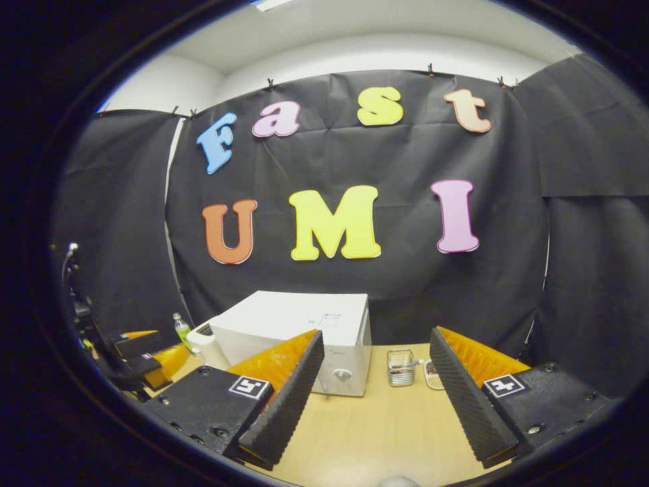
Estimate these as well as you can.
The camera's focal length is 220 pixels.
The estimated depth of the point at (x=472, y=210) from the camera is 0.69 m.
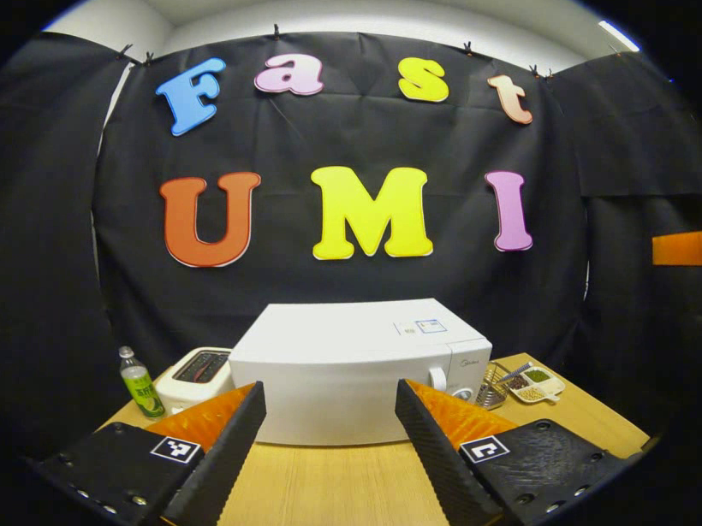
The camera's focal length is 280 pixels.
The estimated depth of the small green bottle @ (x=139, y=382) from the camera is 0.35 m.
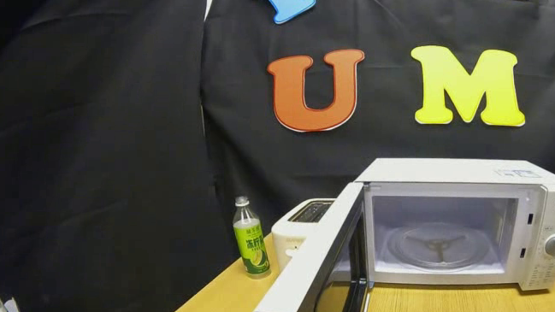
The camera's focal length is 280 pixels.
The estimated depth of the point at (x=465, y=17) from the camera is 0.64 m.
